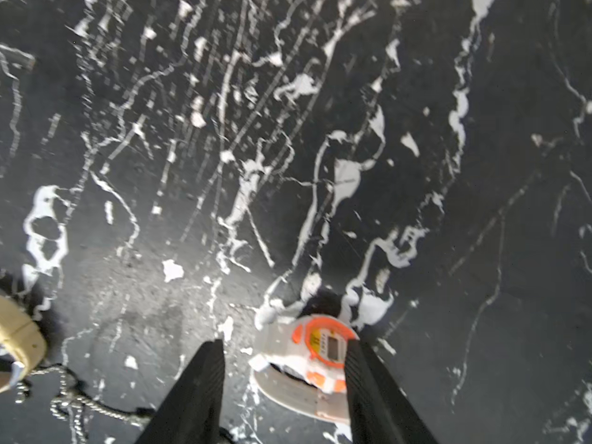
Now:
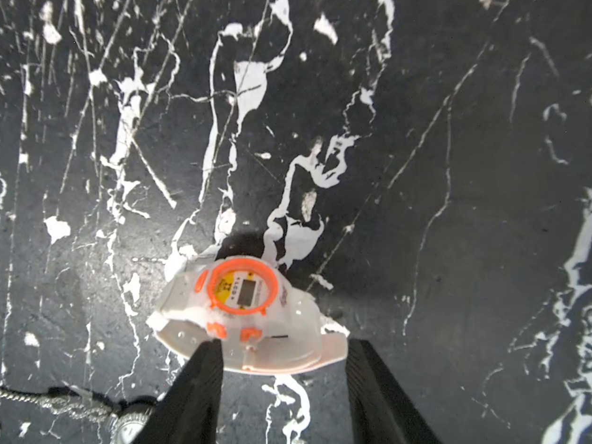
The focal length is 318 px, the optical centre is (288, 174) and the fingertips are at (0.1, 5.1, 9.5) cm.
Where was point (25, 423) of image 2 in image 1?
[110, 438]
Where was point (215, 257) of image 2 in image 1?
[300, 313]
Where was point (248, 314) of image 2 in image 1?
[341, 368]
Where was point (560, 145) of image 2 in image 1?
out of view
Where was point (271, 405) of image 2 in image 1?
out of view
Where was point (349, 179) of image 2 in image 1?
[418, 263]
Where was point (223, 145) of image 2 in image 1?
[318, 221]
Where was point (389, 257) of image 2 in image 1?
[445, 333]
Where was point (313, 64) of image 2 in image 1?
[398, 169]
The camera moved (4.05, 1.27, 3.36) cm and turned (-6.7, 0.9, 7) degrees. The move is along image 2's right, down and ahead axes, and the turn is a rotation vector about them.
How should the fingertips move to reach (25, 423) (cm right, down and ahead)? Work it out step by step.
In image 1: (110, 438)
Lens distortion: small
Corrected for the turn = (110, 438) rotated by (6.7, -0.9, -7) degrees = (148, 400)
Parallax in x = 148 - 25 = 123 px
Pixels from centre = 148 - 288 = -140 px
Depth = (focal length · move right - pixels from centre · move ahead) / parallax = (318 · 4.05 - (-140) · 3.36) / 123 = (1287.9 - (-470.4)) / 123 = 1758.3 / 123 = 14.3 cm
Right of the camera ≈ -11.9 cm
Down from the camera ≈ 10.5 cm
Offset = (right, down, depth) - fingertips = (-11.9, 10.5, 14.3) - (0.1, 5.1, 9.5) = (-12.0, 5.4, 4.8) cm
Would the fingertips close on that exact spot? no
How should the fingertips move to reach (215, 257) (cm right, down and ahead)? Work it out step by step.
In image 1: (300, 313)
Lens distortion: small
Corrected for the turn = (300, 313) rotated by (6.7, -0.9, -7) degrees = (309, 269)
Parallax in x = 309 - 215 = 94 px
Pixels from centre = 309 - 288 = 21 px
Depth = (focal length · move right - pixels from centre · move ahead) / parallax = (318 · 4.05 - 21 · 3.36) / 94 = (1287.9 - 70.56) / 94 = 1217.34 / 94 = 13.0 cm
Right of the camera ≈ -3.0 cm
Down from the camera ≈ 3.2 cm
Offset = (right, down, depth) - fingertips = (-3.0, 3.2, 13.0) - (0.1, 5.1, 9.5) = (-3.1, -1.9, 3.5) cm
Would the fingertips close on that exact spot? no
